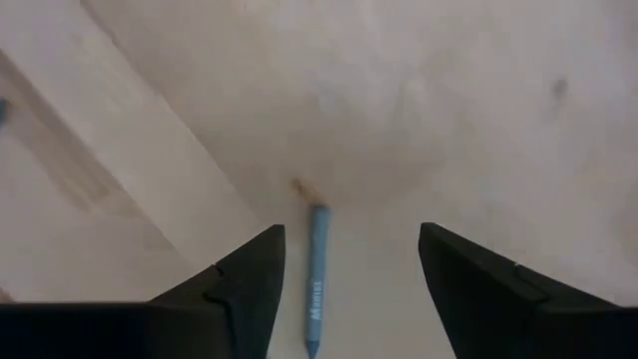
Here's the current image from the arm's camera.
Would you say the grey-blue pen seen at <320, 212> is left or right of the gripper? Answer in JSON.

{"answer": "left"}

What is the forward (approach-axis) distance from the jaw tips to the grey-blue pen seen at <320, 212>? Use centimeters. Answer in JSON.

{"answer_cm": 5.4}

